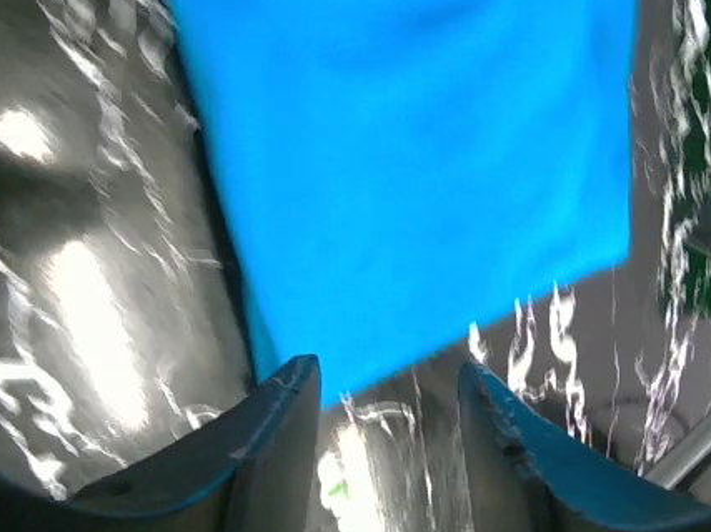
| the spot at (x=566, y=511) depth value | 63 mm. |
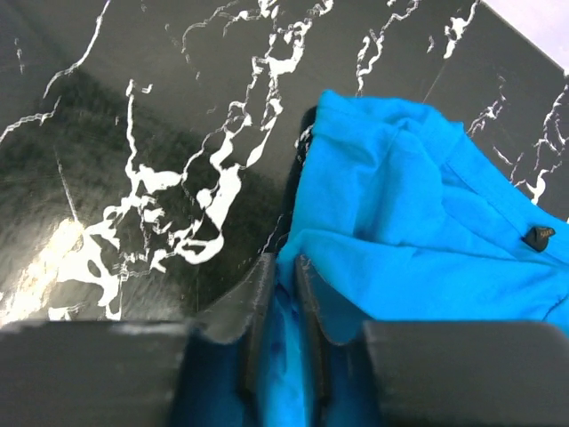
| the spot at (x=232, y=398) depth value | 60 mm. |
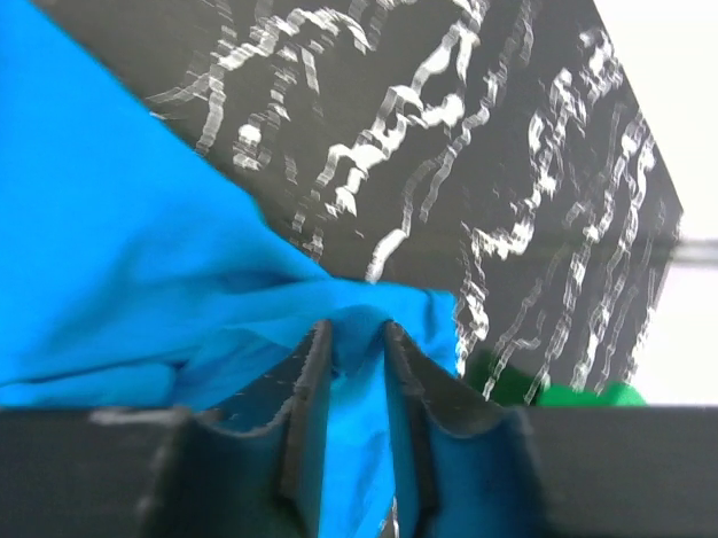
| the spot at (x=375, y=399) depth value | 217 mm. |
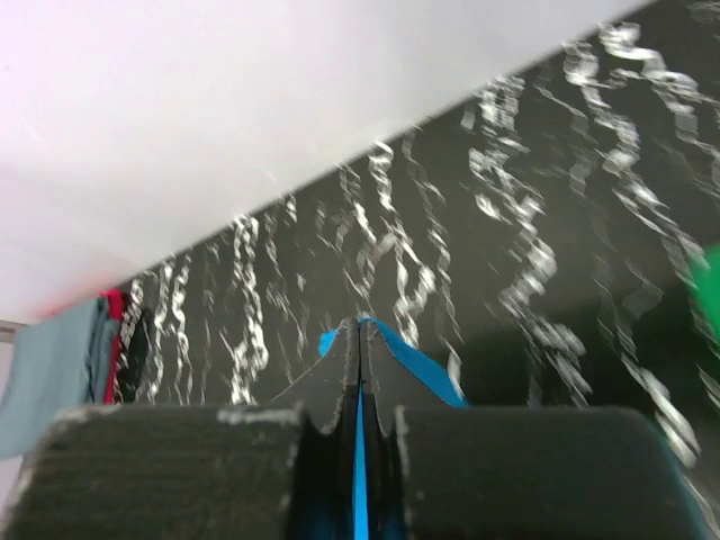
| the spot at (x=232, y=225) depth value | 617 mm. |
